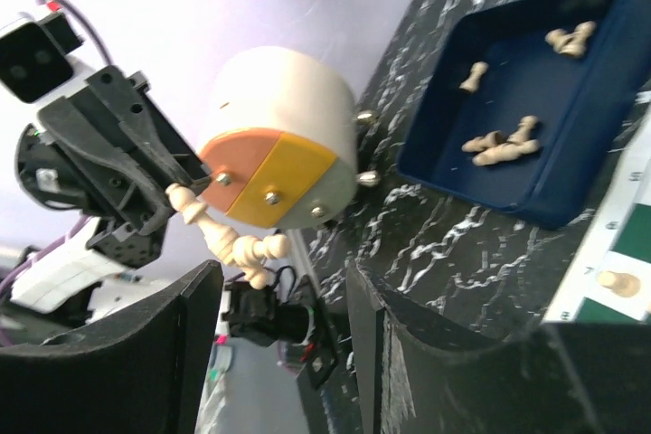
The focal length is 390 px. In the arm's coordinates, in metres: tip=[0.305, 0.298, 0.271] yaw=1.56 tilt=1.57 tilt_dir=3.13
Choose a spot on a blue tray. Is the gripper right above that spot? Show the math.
Blue tray: at (577, 94)
Where the gripper would land: (643, 370)
Error right in the image ≈ 0.074 m (measured in the arm's xy plane; from this camera angle, the point appears left of the landing spot)
Error up in the image ≈ 0.163 m
Image right, in the arm's axes = (cos(yaw), sin(yaw)) = (cos(1.56), sin(1.56)) = (0.011, 1.000)
Image up, in the arm's axes = (-sin(yaw), cos(yaw)) = (-1.000, 0.011)
Move = error right * image right + error up * image up = 0.074 * (0.011, 1.000) + 0.163 * (-1.000, 0.011) = (-0.162, 0.076) m
Target = tip + move = (0.305, 0.298) + (-0.162, 0.076) = (0.143, 0.374) m
Distance to move = sqrt((-0.162)^2 + 0.076^2) = 0.179 m
Lined up (within 0.02 m)? 0.179 >= 0.02, so no
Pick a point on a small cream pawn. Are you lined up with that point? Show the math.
Small cream pawn: at (470, 83)
Where the gripper would land: (643, 370)
Error right in the image ≈ 0.000 m
Error up in the image ≈ 0.316 m
Image right, in the arm's axes = (cos(yaw), sin(yaw)) = (cos(1.56), sin(1.56)) = (0.011, 1.000)
Image up, in the arm's axes = (-sin(yaw), cos(yaw)) = (-1.000, 0.011)
Move = error right * image right + error up * image up = 0.000 * (0.011, 1.000) + 0.316 * (-1.000, 0.011) = (-0.316, 0.003) m
Target = tip + move = (0.305, 0.298) + (-0.316, 0.003) = (-0.011, 0.301) m
Distance to move = sqrt((-0.316)^2 + 0.003^2) = 0.316 m
Lined up (within 0.02 m)? 0.316 >= 0.02, so no
